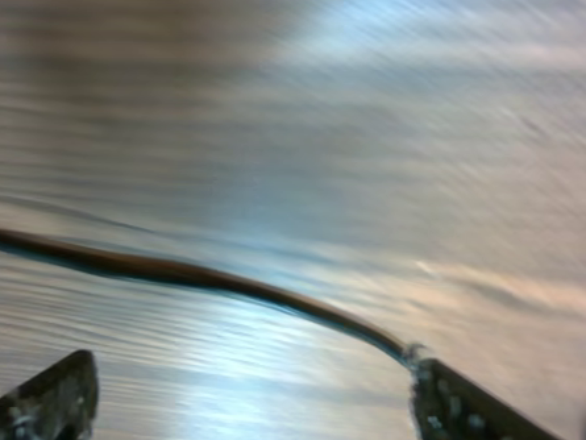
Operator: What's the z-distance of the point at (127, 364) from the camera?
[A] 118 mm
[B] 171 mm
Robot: [B] 171 mm
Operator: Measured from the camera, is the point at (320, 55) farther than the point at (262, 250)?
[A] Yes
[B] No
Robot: [B] No
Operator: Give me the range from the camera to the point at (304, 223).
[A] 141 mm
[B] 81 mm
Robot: [A] 141 mm
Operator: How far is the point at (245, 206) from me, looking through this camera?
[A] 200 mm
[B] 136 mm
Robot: [B] 136 mm
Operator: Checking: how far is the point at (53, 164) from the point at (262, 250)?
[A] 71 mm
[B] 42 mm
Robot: [A] 71 mm
